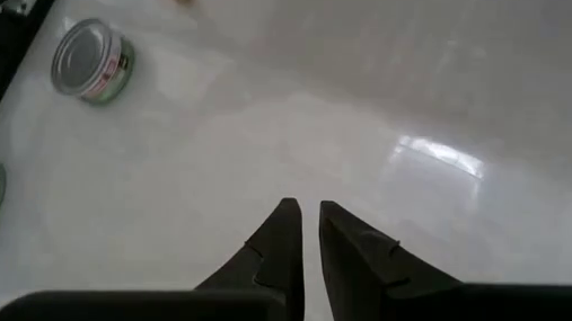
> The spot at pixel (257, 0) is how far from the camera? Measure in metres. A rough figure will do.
0.33
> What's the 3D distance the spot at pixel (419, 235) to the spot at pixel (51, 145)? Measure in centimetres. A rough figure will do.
39
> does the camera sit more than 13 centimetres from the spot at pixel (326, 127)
yes
